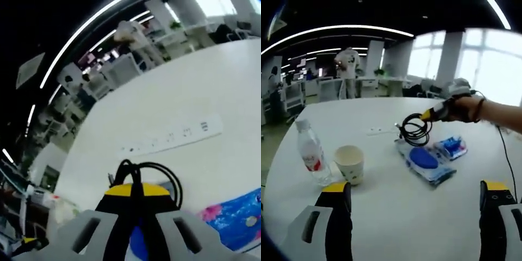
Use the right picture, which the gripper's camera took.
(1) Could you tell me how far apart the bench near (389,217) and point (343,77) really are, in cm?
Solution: roughly 255.3 cm
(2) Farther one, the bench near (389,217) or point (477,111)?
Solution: point (477,111)
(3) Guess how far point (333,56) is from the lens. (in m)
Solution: roughly 2.238 m
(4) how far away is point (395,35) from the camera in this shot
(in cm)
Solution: roughly 389.6 cm
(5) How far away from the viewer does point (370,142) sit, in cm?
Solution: roughly 42.3 cm
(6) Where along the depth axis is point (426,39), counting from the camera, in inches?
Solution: roughly 113.0 in
